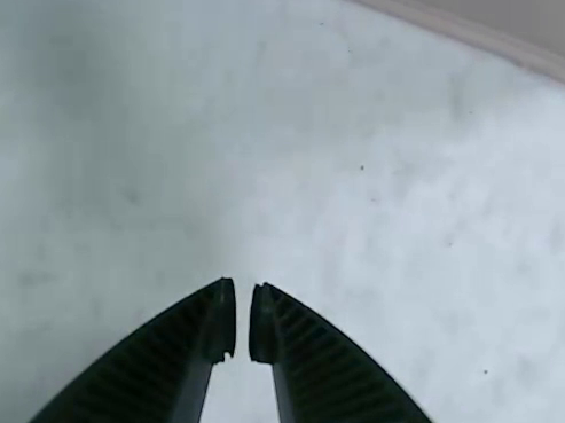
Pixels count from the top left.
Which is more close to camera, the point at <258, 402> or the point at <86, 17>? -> point at <258, 402>
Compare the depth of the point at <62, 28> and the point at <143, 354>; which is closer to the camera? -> point at <143, 354>
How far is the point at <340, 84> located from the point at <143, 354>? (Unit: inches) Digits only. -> 4.9
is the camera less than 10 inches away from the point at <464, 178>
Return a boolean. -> True
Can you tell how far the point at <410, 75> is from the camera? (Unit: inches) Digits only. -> 7.5
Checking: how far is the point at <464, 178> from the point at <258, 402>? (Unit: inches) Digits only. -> 4.1
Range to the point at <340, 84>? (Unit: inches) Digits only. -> 7.5
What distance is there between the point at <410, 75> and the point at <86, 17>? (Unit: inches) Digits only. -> 4.8
